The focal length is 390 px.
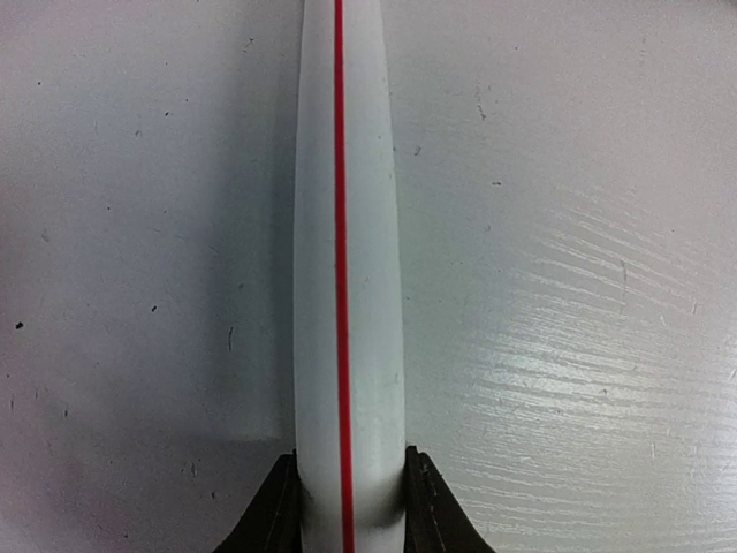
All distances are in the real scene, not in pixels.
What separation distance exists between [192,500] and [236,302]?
0.208ft

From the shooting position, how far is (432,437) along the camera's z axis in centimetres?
9.7

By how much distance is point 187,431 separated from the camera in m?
0.102

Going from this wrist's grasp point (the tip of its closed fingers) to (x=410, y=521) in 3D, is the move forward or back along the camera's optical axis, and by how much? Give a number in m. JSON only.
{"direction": "back", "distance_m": 0.025}

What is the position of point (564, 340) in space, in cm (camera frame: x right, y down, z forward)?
(5.8, 2.0, 9.9)

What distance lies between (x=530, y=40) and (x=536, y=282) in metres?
0.091

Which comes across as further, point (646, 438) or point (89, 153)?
point (89, 153)

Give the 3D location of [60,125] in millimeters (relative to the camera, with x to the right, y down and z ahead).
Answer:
(-130, -63, 129)

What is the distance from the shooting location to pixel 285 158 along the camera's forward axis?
0.116 m

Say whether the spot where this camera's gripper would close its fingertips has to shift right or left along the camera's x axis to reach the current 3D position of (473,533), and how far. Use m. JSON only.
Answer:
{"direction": "right", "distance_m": 0.020}

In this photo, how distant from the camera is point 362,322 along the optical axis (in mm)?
95

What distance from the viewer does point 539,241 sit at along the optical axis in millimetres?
105

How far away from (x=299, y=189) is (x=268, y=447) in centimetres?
7.3

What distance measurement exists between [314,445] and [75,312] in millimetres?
96

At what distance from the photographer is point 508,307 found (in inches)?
4.03

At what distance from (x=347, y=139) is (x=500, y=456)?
0.098m

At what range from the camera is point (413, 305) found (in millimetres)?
104

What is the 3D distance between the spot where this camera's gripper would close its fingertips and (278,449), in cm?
2.3

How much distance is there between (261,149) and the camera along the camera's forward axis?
11.7 cm

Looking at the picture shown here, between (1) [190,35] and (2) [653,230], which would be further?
(1) [190,35]

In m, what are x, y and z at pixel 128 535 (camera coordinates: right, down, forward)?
(-0.078, 0.090, 0.096)

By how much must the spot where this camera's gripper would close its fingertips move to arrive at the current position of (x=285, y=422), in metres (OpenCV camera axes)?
(-0.021, -0.010, 0.007)

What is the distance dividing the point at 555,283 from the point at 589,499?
0.220 ft

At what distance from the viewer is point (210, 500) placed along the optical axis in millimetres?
97

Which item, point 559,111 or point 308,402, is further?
point 559,111
